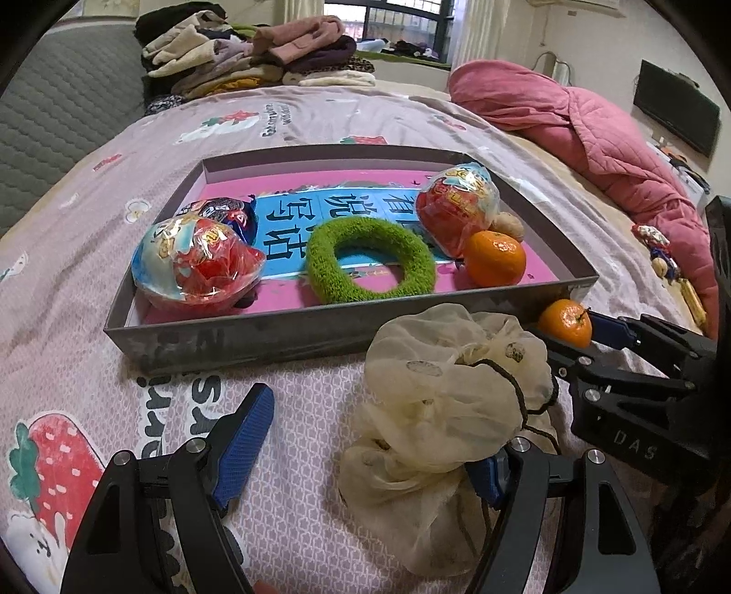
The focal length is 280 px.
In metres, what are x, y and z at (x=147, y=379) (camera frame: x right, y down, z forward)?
(-0.112, 0.035, 0.114)

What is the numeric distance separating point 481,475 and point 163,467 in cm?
9.8

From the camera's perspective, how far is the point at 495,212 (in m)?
0.183

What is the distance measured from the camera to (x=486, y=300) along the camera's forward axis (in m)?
0.129

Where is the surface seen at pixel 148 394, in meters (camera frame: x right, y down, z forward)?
(-0.108, 0.041, 0.109)

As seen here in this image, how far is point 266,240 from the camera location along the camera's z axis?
186 millimetres

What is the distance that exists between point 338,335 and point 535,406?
86 millimetres

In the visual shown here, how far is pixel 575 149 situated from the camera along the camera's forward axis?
48.4 centimetres

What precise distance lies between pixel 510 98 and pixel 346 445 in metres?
0.906

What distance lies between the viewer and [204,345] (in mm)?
109

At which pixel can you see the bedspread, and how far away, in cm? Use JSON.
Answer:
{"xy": [293, 114], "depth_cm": 42.1}

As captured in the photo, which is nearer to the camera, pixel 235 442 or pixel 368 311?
pixel 235 442

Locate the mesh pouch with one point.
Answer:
(450, 398)

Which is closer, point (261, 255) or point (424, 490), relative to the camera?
point (424, 490)

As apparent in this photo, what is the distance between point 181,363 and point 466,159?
0.343m

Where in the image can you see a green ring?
[370,261]

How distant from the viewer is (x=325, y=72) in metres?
0.812

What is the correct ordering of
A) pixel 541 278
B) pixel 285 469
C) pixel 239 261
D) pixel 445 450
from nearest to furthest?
pixel 445 450 → pixel 285 469 → pixel 239 261 → pixel 541 278

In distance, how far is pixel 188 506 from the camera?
4.8cm

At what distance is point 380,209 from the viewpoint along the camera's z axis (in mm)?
221
